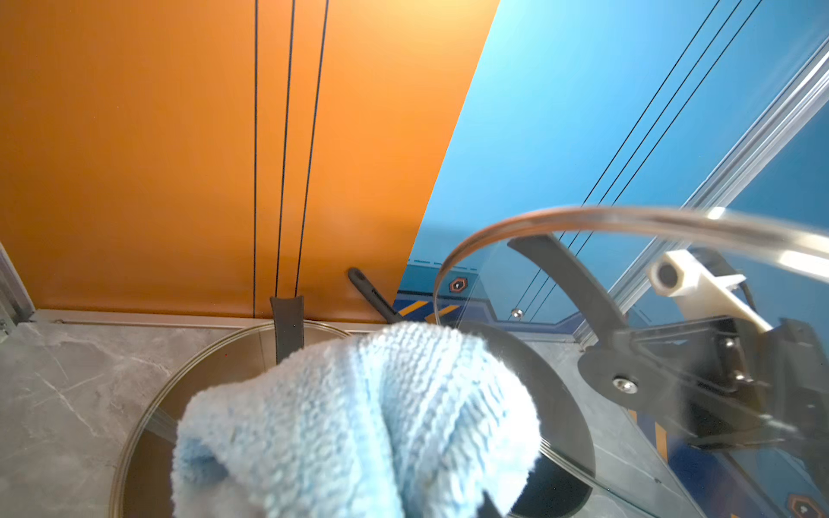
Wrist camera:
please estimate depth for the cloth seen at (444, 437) 59mm
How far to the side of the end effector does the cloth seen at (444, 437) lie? right: 8mm
